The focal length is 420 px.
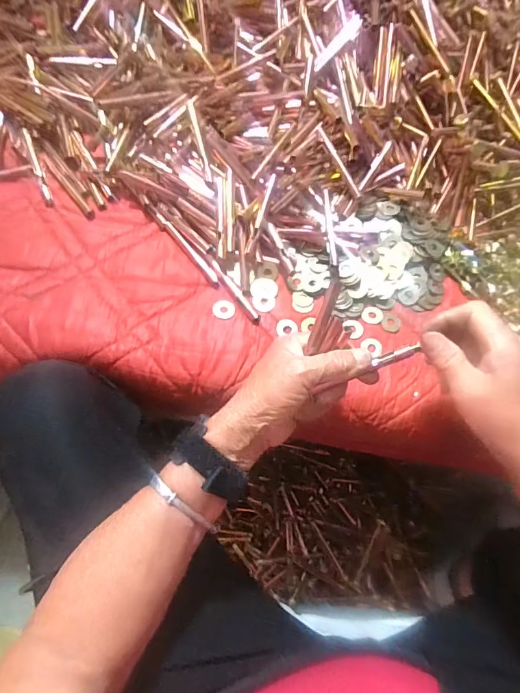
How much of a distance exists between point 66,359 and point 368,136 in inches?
15.48

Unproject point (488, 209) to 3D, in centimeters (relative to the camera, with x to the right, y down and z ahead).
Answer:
(26.3, -15.7, 48.8)

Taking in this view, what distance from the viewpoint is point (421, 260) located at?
45.5 centimetres

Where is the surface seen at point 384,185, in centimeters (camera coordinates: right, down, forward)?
(14.0, -18.0, 47.6)

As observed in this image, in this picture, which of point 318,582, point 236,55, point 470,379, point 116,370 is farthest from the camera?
point 318,582

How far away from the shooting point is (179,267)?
44.6 centimetres

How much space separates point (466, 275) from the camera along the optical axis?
455 mm

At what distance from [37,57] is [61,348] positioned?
0.36 m

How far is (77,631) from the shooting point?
25.9 cm

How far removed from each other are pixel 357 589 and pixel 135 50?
77.5 cm

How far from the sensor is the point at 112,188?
18.72 inches

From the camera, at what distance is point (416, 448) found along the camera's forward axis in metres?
0.42

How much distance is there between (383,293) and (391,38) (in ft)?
0.97

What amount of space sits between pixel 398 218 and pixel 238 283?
7.56 inches

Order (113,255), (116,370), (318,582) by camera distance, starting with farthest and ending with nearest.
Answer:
(318,582) → (113,255) → (116,370)

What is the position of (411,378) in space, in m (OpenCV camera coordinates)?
(0.150, 0.032, 0.414)

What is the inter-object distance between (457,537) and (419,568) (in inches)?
3.49

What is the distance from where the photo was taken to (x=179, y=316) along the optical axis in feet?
1.38

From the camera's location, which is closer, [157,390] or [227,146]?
[157,390]

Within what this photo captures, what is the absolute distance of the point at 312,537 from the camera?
2.078ft

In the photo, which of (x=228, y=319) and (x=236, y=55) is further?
(x=236, y=55)

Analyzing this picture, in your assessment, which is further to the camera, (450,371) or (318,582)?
(318,582)

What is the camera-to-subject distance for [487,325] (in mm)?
304
